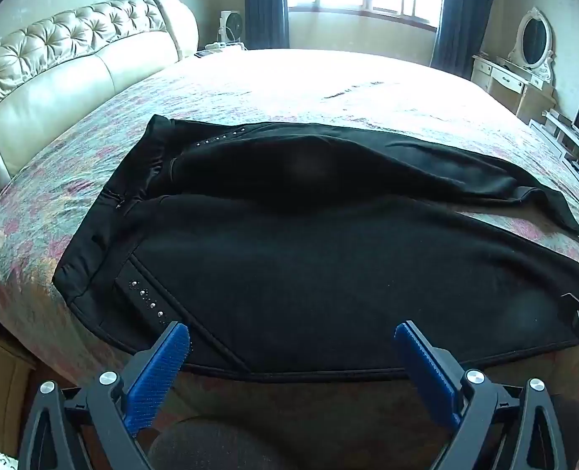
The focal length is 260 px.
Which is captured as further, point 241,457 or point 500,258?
point 500,258

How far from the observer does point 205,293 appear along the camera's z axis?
0.680ft

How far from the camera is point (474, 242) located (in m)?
0.244

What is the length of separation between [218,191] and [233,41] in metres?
2.821

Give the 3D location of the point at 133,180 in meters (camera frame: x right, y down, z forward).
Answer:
(-0.223, -0.082, 0.313)

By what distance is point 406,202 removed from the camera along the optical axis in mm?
283

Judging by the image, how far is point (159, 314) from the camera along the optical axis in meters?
0.192

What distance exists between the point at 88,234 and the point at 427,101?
0.868 meters

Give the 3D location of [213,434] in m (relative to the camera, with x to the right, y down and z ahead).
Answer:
(-0.058, 0.150, 0.144)

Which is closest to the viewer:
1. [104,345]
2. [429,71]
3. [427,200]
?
[104,345]

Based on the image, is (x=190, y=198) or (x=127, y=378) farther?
(x=190, y=198)

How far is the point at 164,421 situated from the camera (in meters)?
0.158

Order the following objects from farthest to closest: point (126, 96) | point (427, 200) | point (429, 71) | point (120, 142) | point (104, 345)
point (429, 71), point (126, 96), point (120, 142), point (427, 200), point (104, 345)

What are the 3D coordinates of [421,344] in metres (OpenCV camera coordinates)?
(0.053, 0.043, 0.085)

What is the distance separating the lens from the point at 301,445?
0.152 meters

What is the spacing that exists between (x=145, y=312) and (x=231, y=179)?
0.601 feet

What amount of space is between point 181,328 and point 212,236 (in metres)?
0.153

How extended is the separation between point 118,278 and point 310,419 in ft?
0.729

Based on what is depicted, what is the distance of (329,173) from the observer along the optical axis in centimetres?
29.5

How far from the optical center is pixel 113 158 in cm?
39.9

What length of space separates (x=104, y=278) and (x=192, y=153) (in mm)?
194

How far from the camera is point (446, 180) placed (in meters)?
0.300

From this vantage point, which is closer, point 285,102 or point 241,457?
point 241,457
